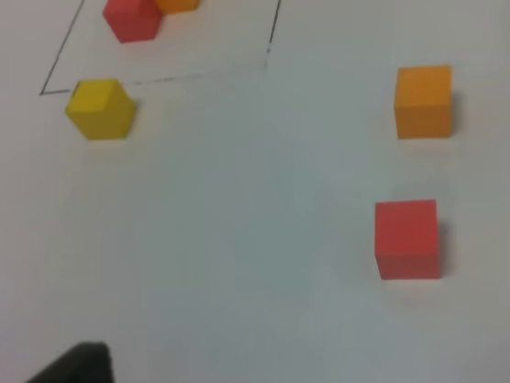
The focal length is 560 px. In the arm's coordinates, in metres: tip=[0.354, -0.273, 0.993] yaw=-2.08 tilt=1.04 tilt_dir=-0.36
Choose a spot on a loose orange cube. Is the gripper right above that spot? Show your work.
Loose orange cube: pixel (424, 102)
Spot straight below the gripper: below the picture
Error right in the picture ≈ 0.057 m
Error up in the picture ≈ 0.265 m
Picture right, in the arm's axes = (cos(yaw), sin(yaw)) = (cos(-2.08), sin(-2.08)) = (-0.487, -0.873)
Picture up, in the arm's axes = (-sin(yaw), cos(yaw)) = (0.873, -0.487)
Move = error right × picture right + error up × picture up = 0.057 × (-0.487, -0.873) + 0.265 × (0.873, -0.487) = (0.204, -0.179) m
Target = tip + move = (0.354, -0.273) + (0.204, -0.179) = (0.558, -0.452) m
Length of the move = √(0.204² + (-0.179)²) = 0.271 m
Lined up (within 0.02 m)? 0.271 ≥ 0.02, so no
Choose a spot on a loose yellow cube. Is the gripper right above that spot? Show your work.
Loose yellow cube: pixel (100, 109)
Spot straight below the gripper: below the picture
Error right in the picture ≈ -0.213 m
Error up in the picture ≈ 0.324 m
Picture right, in the arm's axes = (cos(yaw), sin(yaw)) = (cos(-2.08), sin(-2.08)) = (-0.487, -0.873)
Picture up, in the arm's axes = (-sin(yaw), cos(yaw)) = (0.873, -0.487)
Move = error right × picture right + error up × picture up = -0.213 × (-0.487, -0.873) + 0.324 × (0.873, -0.487) = (0.387, 0.028) m
Target = tip + move = (0.354, -0.273) + (0.387, 0.028) = (0.741, -0.245) m
Length of the move = √(0.387² + 0.028²) = 0.388 m
Lined up (within 0.02 m)? 0.388 ≥ 0.02, so no
